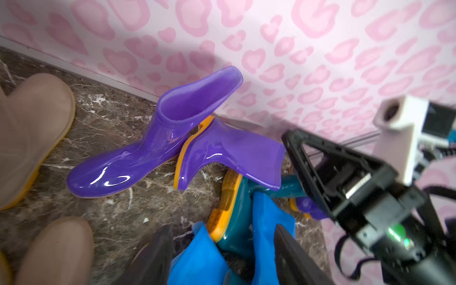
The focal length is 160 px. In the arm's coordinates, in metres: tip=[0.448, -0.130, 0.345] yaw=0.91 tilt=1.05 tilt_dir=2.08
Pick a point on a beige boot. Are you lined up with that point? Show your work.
Beige boot: at (37, 111)
Where the gripper would land if it went straight down: (136, 227)
Gap right in the image ≈ -0.200 m
Gap up in the image ≈ 0.168 m
Image right, in the arm's axes = (cos(yaw), sin(yaw)) = (cos(0.91), sin(0.91)) = (0.614, 0.790)
Image up, in the arm's axes = (-sin(yaw), cos(yaw)) = (-0.790, 0.614)
Move = gap right × image right + gap up × image up = -0.200 × (0.614, 0.790) + 0.168 × (-0.790, 0.614) = (-0.256, -0.055) m
Goal = tip + move = (0.448, -0.130) + (-0.256, -0.055) = (0.192, -0.185) m
Distance to move = √((-0.256)² + (-0.055)²) = 0.262 m
Lined up (within 0.02 m)? 0.262 ≥ 0.02, so no
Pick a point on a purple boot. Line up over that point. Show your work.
Purple boot: at (249, 152)
Where the gripper would land if it went straight down: (136, 227)
Gap right in the image ≈ 0.227 m
Gap up in the image ≈ 0.173 m
Image right, in the arm's axes = (cos(yaw), sin(yaw)) = (cos(0.91), sin(0.91)) = (0.614, 0.790)
Image up, in the arm's axes = (-sin(yaw), cos(yaw)) = (-0.790, 0.614)
Move = gap right × image right + gap up × image up = 0.227 × (0.614, 0.790) + 0.173 × (-0.790, 0.614) = (0.003, 0.286) m
Goal = tip + move = (0.448, -0.130) + (0.003, 0.286) = (0.451, 0.156) m
Distance to move = √(0.003² + 0.286²) = 0.286 m
Already lined up (within 0.02 m)? 0.286 ≥ 0.02, so no
